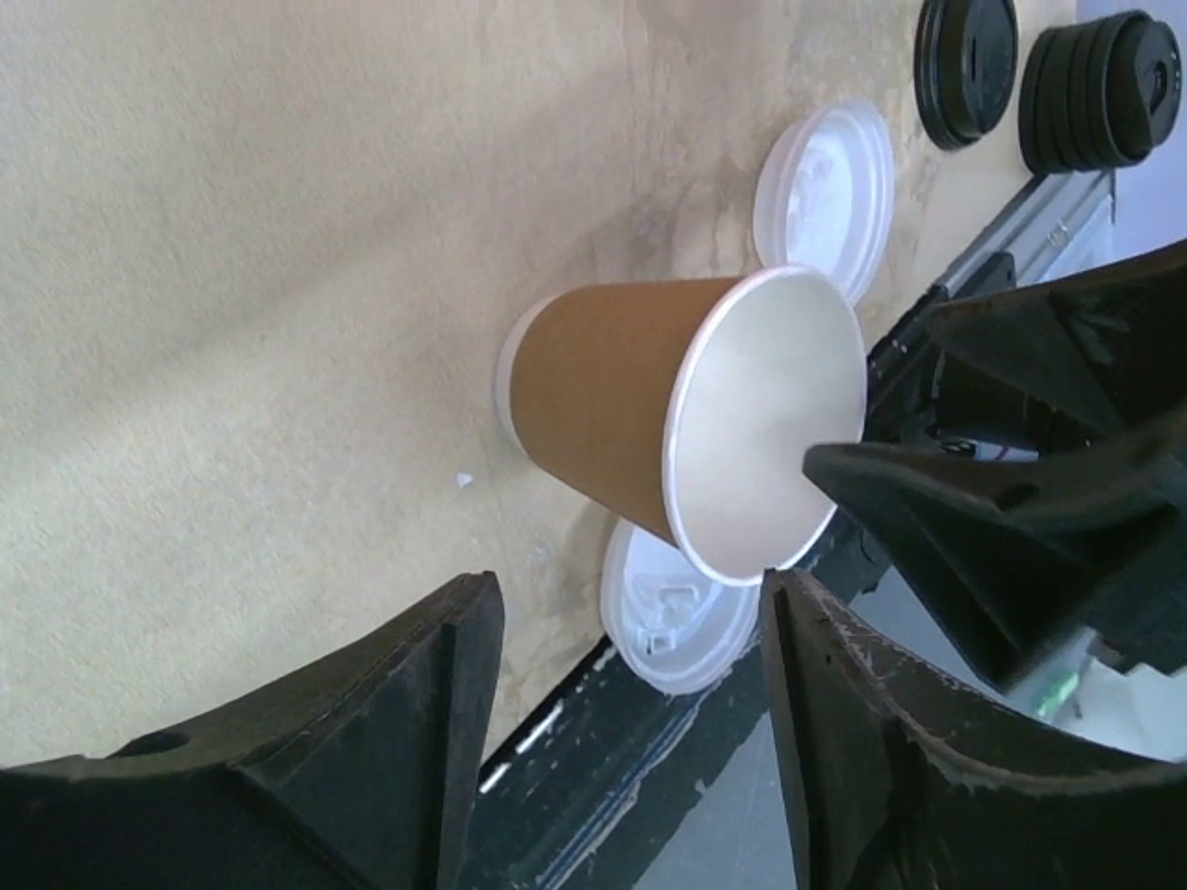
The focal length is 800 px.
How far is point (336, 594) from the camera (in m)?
0.23
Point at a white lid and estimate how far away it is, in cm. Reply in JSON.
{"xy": [677, 616], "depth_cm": 33.4}
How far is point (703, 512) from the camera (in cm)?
23.9
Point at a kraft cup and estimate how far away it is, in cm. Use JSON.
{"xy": [677, 384], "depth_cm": 18.6}
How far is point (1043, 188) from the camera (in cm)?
53.9
